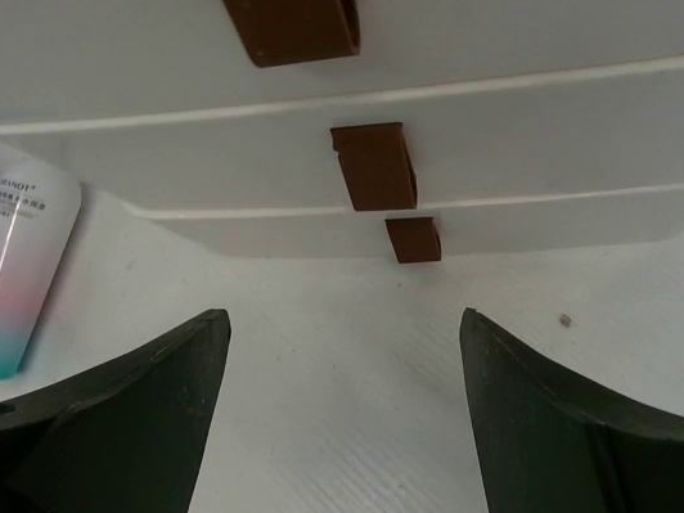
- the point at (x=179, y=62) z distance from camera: 12 centimeters
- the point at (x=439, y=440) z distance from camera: 24 centimeters
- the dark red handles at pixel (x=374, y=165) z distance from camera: 15 centimeters
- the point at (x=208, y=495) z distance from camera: 27 centimeters
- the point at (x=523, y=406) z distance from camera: 9 centimeters
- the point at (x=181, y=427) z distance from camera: 12 centimeters
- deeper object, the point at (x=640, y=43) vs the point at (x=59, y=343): the point at (x=59, y=343)
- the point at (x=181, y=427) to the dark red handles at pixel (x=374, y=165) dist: 9 centimeters
